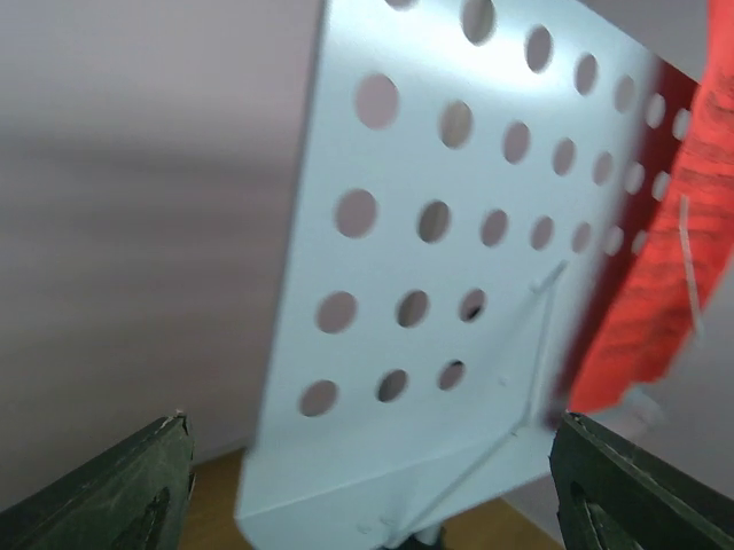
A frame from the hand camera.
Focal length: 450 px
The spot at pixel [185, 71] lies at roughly 47.4 cm from the camera.
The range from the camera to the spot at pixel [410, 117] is 18.0 cm.
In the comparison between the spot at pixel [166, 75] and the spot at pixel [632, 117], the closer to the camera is the spot at pixel [632, 117].
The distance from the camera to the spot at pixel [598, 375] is 33.9 cm.
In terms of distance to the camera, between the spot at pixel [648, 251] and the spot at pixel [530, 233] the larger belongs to the spot at pixel [648, 251].
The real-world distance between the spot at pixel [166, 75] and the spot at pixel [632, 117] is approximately 43.2 cm.
